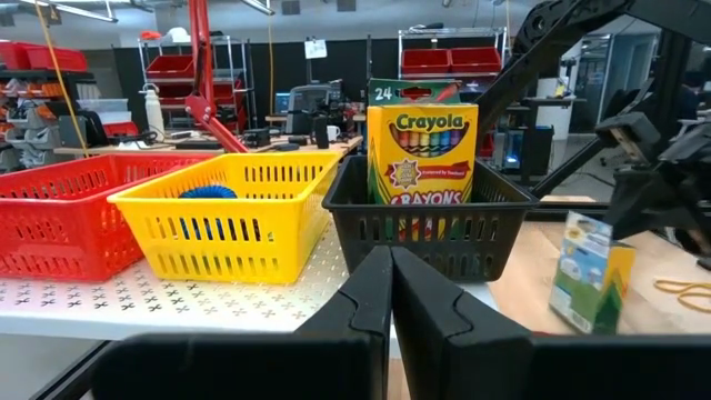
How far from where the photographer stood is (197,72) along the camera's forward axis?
2.013ft

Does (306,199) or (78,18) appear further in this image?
(78,18)

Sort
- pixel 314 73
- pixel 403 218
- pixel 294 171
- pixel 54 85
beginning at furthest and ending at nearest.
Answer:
pixel 314 73
pixel 54 85
pixel 294 171
pixel 403 218

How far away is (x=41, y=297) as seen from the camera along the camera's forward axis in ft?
0.675

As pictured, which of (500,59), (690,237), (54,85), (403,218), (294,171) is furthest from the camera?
(500,59)

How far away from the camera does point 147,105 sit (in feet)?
8.065

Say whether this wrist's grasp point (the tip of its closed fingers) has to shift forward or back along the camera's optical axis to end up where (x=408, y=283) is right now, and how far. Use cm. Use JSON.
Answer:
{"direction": "back", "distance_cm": 2.8}

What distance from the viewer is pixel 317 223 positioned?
25.5 centimetres

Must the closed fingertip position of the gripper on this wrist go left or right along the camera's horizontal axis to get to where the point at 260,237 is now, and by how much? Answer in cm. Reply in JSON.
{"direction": "left", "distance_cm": 6.4}

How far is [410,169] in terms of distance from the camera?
24.6 centimetres

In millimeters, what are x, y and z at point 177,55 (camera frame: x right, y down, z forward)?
(-2101, -1719, 4133)

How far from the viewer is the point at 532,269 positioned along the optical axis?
515 millimetres

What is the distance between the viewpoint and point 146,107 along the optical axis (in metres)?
2.462

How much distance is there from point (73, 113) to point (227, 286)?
2.530 metres

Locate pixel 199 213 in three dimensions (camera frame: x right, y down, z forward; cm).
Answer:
(-8.6, 0.6, 19.5)

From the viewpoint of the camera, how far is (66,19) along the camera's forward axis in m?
4.345

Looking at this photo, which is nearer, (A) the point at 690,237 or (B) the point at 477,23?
(A) the point at 690,237

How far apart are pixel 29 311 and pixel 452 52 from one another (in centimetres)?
456.7

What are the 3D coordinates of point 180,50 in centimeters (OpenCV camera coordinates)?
(-219.7, -188.7, 440.4)

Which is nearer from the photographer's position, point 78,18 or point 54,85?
point 54,85

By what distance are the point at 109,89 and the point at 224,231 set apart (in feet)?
17.784

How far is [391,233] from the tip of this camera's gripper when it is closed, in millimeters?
85

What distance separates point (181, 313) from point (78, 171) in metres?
0.206

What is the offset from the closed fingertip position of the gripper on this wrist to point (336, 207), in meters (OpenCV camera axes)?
(-0.022, -0.017, 0.078)

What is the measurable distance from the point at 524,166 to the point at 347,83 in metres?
2.329

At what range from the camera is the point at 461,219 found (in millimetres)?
188

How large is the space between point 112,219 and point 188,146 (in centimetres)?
219.5
